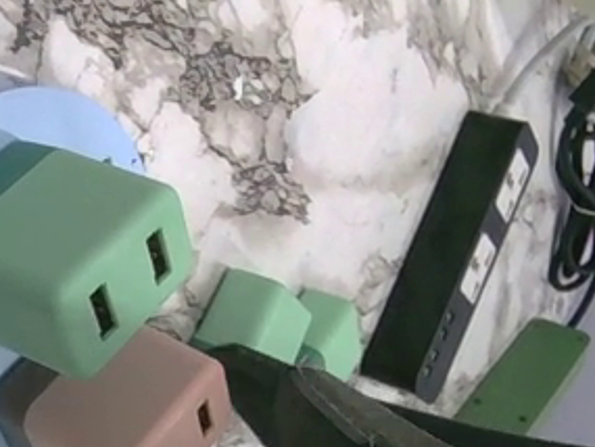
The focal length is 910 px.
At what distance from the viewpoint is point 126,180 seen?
18.2 cm

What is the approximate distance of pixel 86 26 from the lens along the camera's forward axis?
25.3 cm

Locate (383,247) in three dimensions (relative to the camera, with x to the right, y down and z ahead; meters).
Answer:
(0.041, 0.013, 0.486)

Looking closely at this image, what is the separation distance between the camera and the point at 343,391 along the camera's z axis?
133mm

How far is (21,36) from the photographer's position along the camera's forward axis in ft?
0.763

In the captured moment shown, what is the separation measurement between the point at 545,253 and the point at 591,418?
0.213 metres

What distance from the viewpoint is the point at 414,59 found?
454mm

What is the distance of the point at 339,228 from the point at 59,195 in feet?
0.861

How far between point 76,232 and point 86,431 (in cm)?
5.8

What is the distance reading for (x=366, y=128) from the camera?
430mm

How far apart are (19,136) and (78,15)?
0.205ft

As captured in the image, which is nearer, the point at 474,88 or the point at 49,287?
the point at 49,287

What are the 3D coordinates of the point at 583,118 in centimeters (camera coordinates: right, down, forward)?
(18.3, -6.9, 66.8)

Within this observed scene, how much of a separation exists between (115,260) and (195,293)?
6.73 inches

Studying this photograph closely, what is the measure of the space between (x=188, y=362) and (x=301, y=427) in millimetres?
83

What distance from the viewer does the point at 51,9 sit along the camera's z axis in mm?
240

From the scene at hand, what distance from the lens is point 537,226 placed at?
72.7 centimetres

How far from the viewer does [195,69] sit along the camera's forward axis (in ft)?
0.999

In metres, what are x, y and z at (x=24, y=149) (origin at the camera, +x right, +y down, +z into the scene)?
(-0.060, -0.017, 0.194)
